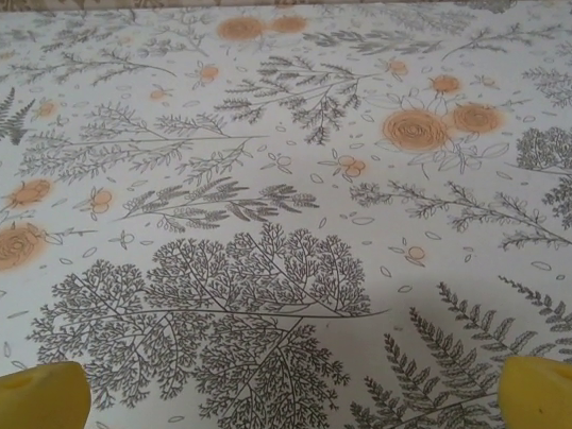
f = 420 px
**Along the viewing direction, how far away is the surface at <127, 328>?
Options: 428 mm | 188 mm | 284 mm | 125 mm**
188 mm

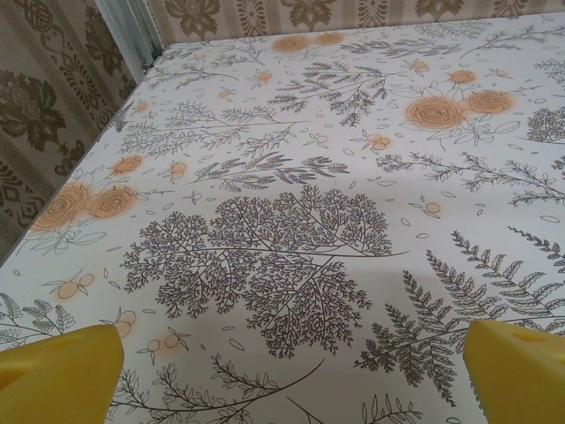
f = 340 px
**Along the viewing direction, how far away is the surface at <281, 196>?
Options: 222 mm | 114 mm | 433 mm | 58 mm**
222 mm

